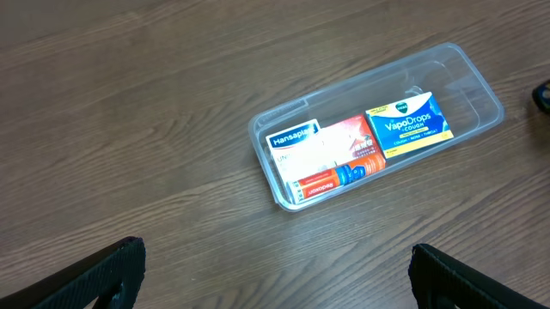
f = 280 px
shallower of point 31,16 and point 68,269: Point 68,269.
distance from point 31,16 to point 187,218: 50.3cm.
distance from camera to point 187,218: 42.1cm.
estimated depth of point 78,142: 45.7cm.
camera range to point 529,135: 45.5cm.
